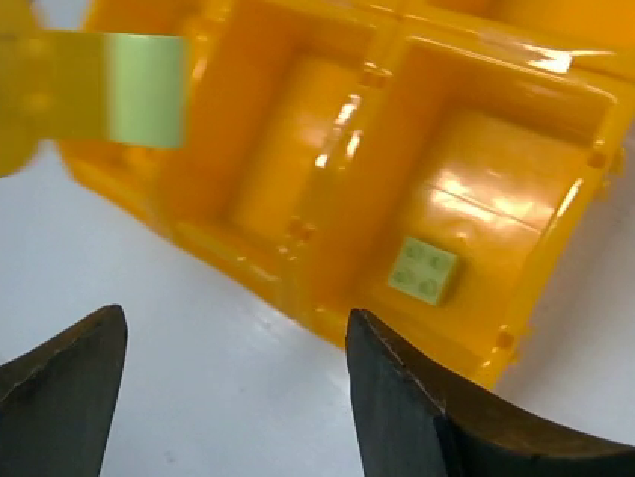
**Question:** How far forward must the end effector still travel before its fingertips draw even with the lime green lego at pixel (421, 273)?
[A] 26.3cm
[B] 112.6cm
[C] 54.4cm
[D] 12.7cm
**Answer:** D

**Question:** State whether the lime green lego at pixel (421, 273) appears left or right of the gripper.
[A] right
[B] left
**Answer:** A

